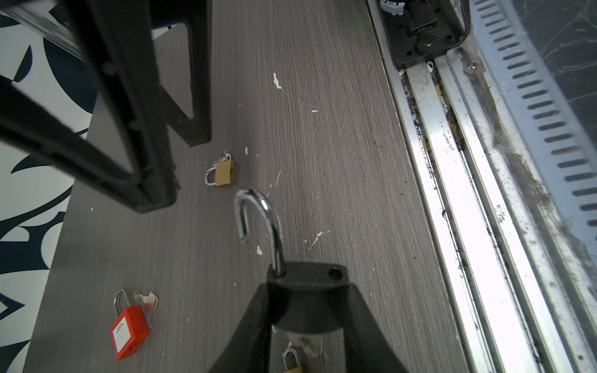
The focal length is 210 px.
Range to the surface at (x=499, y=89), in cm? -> approx. 20.5 centimetres
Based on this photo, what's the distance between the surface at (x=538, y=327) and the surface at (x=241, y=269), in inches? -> approx. 10.9 inches
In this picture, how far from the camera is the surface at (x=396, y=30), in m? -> approx. 0.259 metres
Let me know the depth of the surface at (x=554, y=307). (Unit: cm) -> approx. 15.5 centimetres
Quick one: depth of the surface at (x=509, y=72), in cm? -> approx. 20.6 centimetres
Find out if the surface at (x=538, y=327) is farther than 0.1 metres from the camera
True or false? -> true
